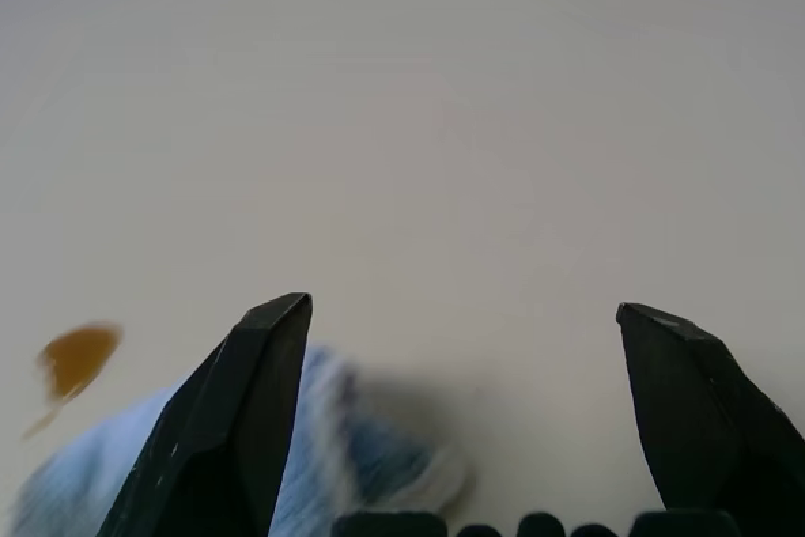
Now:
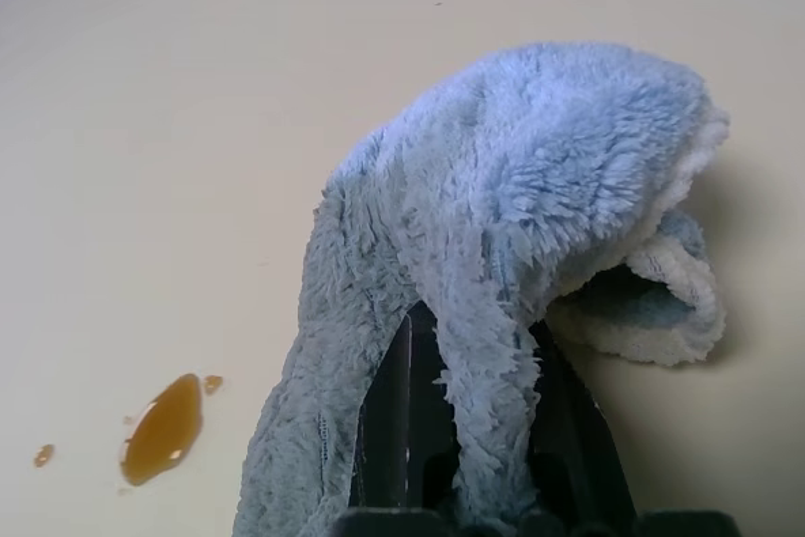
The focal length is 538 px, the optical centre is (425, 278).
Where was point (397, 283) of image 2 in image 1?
out of view
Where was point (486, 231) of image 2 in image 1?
out of view
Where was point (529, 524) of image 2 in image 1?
on the gripper
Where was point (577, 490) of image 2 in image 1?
on the gripper
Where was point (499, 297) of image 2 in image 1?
out of view
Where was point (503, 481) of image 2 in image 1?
out of view
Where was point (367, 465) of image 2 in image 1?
on the gripper
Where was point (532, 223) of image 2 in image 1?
out of view
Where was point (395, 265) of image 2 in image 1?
out of view
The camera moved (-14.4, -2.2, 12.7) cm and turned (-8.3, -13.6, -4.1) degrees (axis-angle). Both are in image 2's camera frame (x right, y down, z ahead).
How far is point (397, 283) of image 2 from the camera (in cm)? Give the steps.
Match in image 1: out of view, so can't triangulate
Depth: about 11.8 cm
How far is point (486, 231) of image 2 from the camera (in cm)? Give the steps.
Match in image 1: out of view, so can't triangulate
Depth: about 9.2 cm
